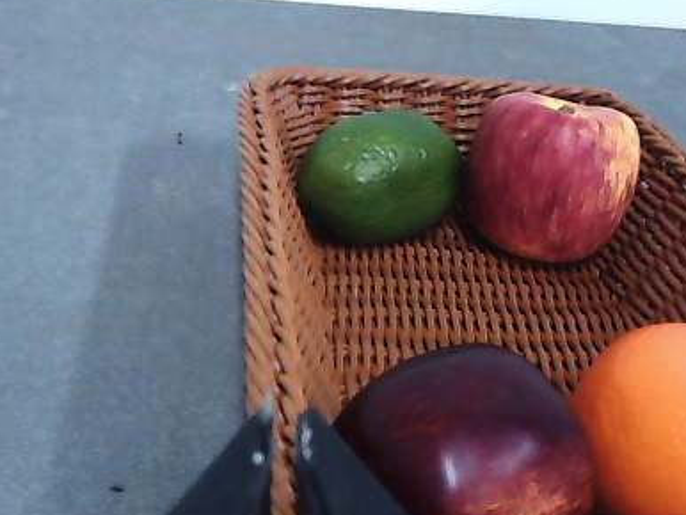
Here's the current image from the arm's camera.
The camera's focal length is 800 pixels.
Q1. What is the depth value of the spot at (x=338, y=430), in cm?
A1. approx. 22.1 centimetres

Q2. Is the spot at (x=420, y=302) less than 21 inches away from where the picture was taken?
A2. yes

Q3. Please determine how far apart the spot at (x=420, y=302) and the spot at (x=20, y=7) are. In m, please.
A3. approx. 0.448 metres

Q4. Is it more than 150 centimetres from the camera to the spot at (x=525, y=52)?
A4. no

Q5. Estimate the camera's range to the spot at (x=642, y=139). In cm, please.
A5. approx. 38.2 centimetres

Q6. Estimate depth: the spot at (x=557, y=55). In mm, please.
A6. approx. 668 millimetres

